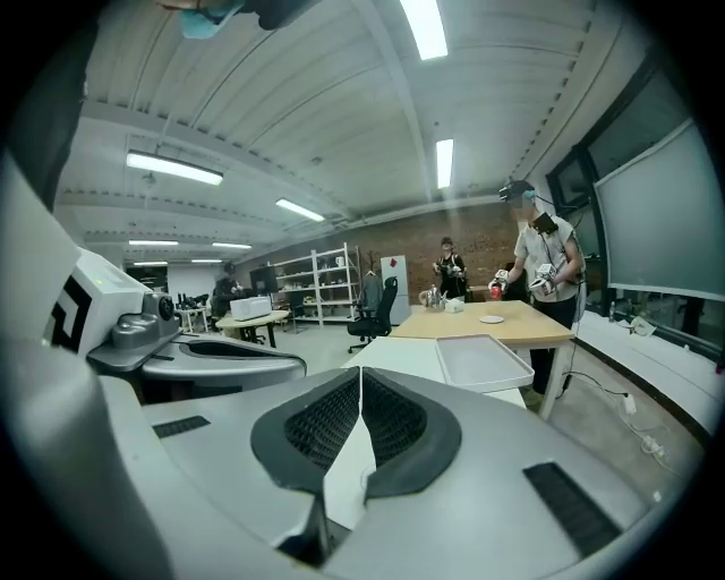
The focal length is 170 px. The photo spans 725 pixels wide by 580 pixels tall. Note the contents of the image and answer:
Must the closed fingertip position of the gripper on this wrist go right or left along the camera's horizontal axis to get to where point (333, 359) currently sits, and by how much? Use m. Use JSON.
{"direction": "left", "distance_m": 0.421}

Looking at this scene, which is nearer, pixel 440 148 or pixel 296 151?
pixel 440 148

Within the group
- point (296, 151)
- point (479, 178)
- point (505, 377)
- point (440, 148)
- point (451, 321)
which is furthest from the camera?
point (479, 178)

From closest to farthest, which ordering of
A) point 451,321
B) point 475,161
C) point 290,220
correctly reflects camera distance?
point 451,321, point 475,161, point 290,220

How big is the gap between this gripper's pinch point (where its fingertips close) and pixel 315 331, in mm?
4085

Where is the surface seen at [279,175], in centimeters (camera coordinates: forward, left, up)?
(209.6, 121.3, 160.9)

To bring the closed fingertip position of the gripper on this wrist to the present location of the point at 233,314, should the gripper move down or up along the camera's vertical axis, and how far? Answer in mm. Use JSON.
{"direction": "down", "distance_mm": 315}

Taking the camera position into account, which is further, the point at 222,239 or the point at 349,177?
the point at 222,239

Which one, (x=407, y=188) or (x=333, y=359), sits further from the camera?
(x=407, y=188)

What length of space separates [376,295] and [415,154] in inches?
106.72

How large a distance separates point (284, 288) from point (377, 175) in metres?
4.037

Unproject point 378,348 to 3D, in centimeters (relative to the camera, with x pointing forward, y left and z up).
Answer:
(80.0, -7.8, -30.4)

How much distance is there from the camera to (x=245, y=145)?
1.466 meters

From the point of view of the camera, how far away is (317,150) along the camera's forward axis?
1.873m

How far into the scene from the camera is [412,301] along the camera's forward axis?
3.968m

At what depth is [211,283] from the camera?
5.442m

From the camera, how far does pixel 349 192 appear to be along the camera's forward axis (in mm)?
3162

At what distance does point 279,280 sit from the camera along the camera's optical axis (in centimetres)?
521.7

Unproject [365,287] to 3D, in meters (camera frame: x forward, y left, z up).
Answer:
(3.845, -0.058, -0.035)

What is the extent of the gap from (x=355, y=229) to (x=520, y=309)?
13.272ft

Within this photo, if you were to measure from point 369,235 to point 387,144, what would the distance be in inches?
97.10

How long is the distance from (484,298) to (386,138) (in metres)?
3.400

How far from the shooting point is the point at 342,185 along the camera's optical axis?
2.876m

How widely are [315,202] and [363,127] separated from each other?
6.838 feet

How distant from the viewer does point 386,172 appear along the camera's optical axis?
2589 millimetres

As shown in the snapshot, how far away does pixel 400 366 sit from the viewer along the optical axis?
60.3 cm

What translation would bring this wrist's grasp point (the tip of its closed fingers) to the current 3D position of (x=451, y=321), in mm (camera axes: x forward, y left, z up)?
(980, -614, -191)
